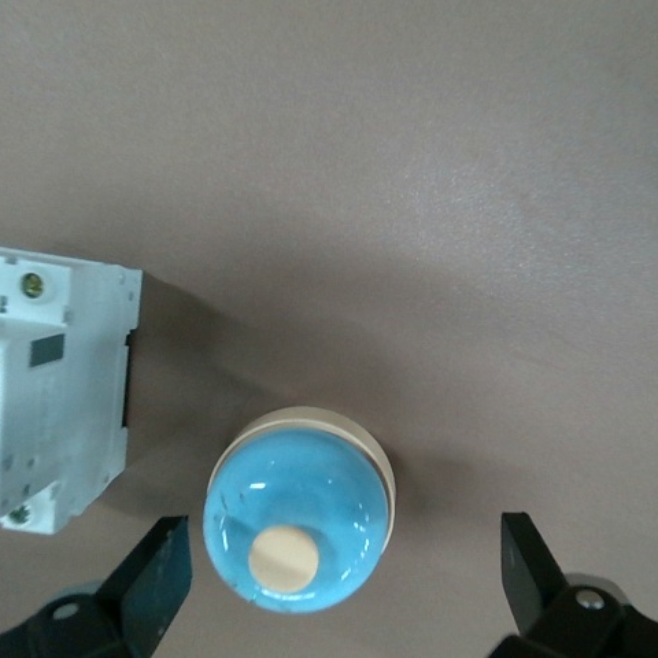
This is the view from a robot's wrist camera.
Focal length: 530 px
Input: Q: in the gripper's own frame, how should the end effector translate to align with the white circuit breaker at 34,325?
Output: Left: 3.1 inches and up: 2.5 inches.
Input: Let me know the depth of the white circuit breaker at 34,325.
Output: 5.3 inches.
